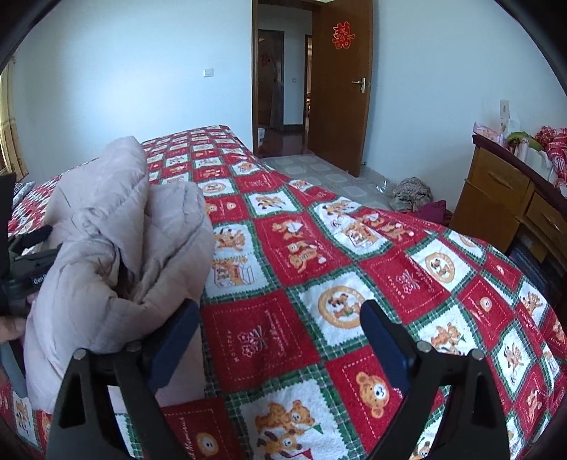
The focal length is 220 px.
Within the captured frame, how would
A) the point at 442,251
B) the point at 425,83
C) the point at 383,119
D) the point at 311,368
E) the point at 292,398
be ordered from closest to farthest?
the point at 292,398 < the point at 311,368 < the point at 442,251 < the point at 425,83 < the point at 383,119

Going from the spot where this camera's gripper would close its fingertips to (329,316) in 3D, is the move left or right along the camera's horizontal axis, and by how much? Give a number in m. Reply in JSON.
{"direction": "right", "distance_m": 0.050}

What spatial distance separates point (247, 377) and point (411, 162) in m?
1.88

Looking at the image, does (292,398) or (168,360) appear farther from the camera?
(292,398)

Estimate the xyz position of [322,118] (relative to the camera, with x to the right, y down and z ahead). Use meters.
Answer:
(0.537, -1.456, 2.227)

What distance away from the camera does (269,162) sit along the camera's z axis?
233.9 cm

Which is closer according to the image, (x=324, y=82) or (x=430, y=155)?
(x=430, y=155)

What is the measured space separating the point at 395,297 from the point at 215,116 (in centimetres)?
227.4

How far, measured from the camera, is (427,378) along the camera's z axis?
4.7 centimetres

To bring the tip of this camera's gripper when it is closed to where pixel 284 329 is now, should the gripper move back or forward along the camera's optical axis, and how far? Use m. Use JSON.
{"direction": "forward", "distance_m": 0.069}

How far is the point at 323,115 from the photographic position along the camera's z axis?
2.18 meters

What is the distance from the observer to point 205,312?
220mm

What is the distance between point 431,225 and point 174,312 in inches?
16.32

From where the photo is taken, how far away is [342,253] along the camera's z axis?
0.28 m

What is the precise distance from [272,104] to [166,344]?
4201mm

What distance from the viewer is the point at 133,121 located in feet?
5.03

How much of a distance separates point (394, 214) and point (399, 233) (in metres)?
0.07

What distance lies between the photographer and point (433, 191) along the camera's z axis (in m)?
1.33

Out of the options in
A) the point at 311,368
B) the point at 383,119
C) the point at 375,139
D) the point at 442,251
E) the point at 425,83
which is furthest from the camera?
the point at 375,139

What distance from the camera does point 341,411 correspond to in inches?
4.91

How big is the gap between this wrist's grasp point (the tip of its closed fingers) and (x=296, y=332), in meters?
0.08

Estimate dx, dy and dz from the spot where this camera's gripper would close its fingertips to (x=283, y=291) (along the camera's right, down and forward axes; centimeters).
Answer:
(0.6, 1.9, 11.1)

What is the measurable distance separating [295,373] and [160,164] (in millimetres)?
722

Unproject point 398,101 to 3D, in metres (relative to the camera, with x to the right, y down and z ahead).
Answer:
(1.016, -1.174, 1.327)

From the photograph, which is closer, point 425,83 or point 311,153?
point 425,83

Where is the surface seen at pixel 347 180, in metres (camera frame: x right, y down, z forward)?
(0.677, -0.589, 1.959)

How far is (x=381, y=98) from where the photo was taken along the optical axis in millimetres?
1478
